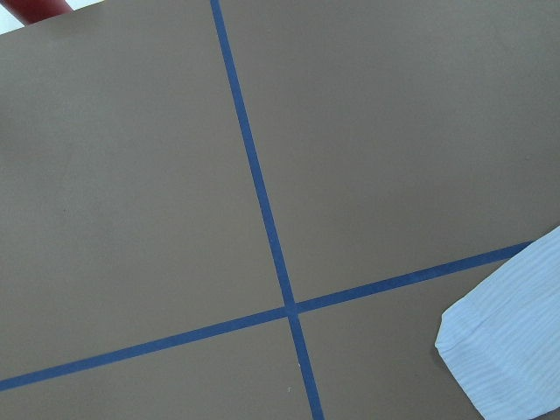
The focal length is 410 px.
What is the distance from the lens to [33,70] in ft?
1.541

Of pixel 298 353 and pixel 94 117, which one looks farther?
pixel 94 117

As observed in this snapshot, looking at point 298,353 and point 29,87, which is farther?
point 29,87

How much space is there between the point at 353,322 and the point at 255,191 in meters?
0.159

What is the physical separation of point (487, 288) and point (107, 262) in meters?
0.367

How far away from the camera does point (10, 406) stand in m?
0.394

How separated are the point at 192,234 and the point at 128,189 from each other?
8.7 centimetres

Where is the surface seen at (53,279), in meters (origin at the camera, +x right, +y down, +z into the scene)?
(-0.232, 0.069, 0.416)

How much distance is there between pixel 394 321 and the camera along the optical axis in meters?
0.373

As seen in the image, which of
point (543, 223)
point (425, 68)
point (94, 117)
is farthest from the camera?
point (94, 117)

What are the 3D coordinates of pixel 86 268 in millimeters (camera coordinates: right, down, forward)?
(-198, 57, 415)

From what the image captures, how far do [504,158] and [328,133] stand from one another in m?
0.171

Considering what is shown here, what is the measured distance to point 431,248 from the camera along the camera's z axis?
1.255 ft

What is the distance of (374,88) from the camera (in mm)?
421

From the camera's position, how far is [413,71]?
42.0 centimetres

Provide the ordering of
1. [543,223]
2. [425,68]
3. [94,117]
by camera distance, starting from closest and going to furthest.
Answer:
[543,223]
[425,68]
[94,117]

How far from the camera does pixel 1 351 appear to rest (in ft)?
1.335

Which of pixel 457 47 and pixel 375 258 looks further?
pixel 457 47

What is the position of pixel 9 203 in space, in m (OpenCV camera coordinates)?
(-0.294, -0.010, 0.439)

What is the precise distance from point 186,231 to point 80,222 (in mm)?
116

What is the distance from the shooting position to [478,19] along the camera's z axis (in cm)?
42.4

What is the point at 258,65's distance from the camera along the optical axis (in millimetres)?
440

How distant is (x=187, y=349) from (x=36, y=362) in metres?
0.155
